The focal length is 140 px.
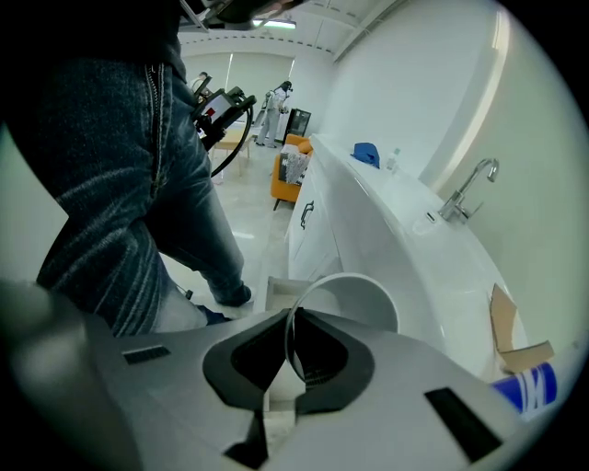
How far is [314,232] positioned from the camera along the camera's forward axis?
0.465 m

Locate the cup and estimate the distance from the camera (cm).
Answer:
(354, 298), 11.9 cm

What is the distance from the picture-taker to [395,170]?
0.586 metres

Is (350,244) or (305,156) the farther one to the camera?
(305,156)

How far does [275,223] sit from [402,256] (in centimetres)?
117.1

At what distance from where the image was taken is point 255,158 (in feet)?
7.098

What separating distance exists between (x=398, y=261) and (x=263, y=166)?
2334 mm

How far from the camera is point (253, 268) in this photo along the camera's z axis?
0.913 metres

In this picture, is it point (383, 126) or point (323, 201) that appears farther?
point (383, 126)

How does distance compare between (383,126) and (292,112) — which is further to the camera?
(292,112)

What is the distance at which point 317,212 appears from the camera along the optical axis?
45.9 centimetres

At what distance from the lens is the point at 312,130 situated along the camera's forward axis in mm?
2764

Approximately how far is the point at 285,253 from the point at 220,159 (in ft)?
6.481

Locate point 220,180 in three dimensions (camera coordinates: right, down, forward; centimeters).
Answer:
(-91.0, -73.6, 150.4)

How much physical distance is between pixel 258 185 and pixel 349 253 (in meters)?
1.610

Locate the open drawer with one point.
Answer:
(276, 292)

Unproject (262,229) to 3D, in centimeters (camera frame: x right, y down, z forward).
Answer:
(-26.7, -9.1, 115.0)

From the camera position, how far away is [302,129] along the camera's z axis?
2778 millimetres

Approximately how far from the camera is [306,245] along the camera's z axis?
0.538 m
